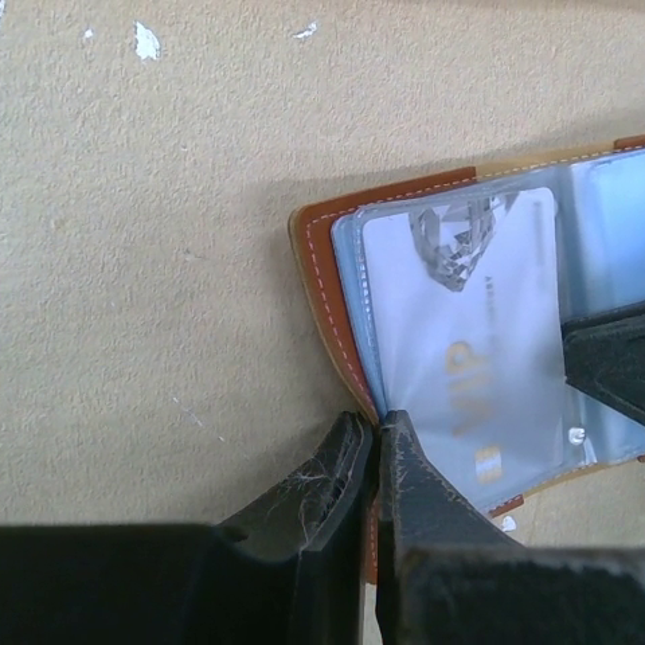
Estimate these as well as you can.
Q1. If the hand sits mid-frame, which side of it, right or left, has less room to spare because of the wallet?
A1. right

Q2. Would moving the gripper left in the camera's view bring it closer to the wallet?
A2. no

